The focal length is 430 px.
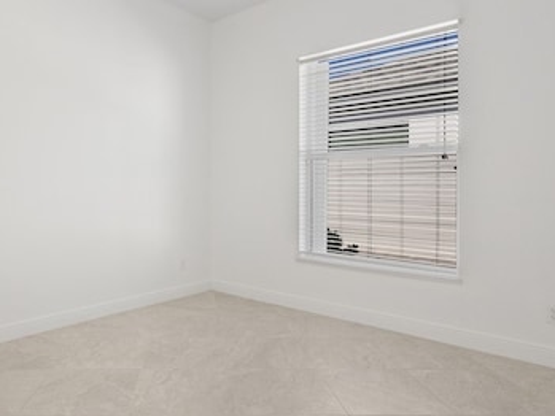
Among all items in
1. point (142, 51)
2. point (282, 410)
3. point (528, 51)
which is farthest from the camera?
point (142, 51)

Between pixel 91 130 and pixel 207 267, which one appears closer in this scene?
pixel 91 130

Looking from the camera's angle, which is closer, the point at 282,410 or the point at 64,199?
the point at 282,410

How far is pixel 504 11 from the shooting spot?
296 centimetres

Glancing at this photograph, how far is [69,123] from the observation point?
3049 mm

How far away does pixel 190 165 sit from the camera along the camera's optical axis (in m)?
4.16

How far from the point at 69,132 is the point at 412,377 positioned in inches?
110

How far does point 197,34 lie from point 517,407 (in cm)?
380

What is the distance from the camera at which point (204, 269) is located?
4354 mm

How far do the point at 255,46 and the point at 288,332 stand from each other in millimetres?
2585

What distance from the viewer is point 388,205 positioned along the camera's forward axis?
11.6ft

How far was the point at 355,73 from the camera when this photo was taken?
3.64 meters

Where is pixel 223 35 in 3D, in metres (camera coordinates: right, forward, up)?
(-0.56, 4.27, 1.75)

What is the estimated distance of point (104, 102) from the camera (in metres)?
3.31

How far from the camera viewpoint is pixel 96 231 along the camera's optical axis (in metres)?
3.29

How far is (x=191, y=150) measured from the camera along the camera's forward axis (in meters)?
4.18

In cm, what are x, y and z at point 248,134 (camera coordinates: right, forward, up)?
(-30, 415, 72)

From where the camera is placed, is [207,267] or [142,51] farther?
[207,267]

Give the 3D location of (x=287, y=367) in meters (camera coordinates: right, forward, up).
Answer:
(0.03, 2.62, -0.93)

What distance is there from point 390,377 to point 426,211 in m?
1.28

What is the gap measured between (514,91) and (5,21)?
3336 mm

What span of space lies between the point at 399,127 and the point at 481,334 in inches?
59.2

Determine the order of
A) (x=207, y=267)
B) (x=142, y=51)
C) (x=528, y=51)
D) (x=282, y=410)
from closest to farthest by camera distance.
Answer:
(x=282, y=410), (x=528, y=51), (x=142, y=51), (x=207, y=267)
